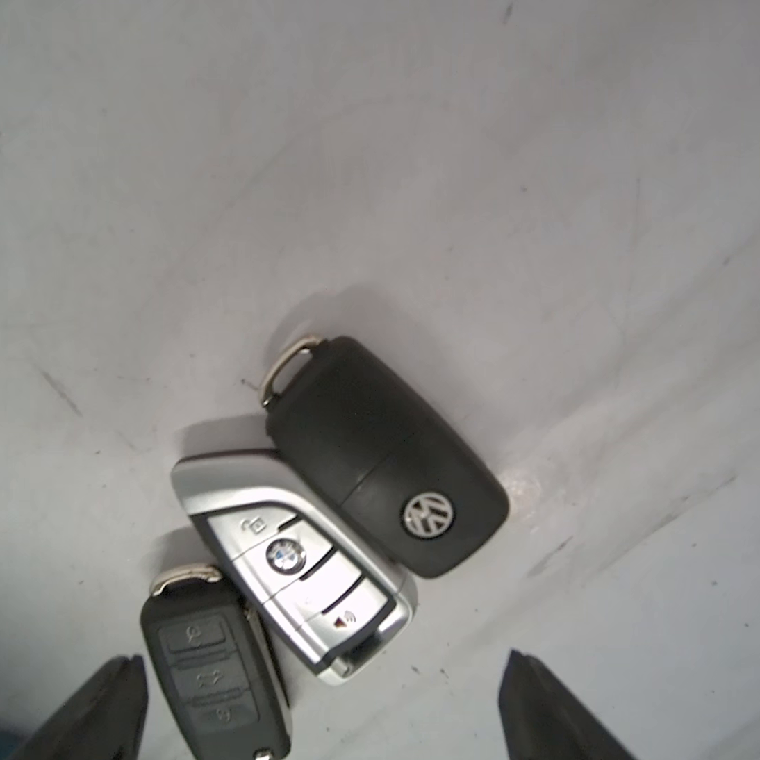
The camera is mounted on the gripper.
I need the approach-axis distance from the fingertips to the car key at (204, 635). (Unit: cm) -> The car key at (204, 635) is 2.9 centimeters ahead.
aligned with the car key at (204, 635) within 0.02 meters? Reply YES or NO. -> NO
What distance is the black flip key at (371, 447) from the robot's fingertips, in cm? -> Something like 4.8 centimeters.
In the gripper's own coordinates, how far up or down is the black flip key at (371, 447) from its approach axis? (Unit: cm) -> Shift 3.2 centimeters up.
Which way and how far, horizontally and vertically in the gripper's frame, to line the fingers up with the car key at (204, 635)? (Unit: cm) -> Shift 3.5 centimeters left and 2.2 centimeters down.
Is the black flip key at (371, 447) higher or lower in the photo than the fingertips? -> The black flip key at (371, 447) is higher in the photo.
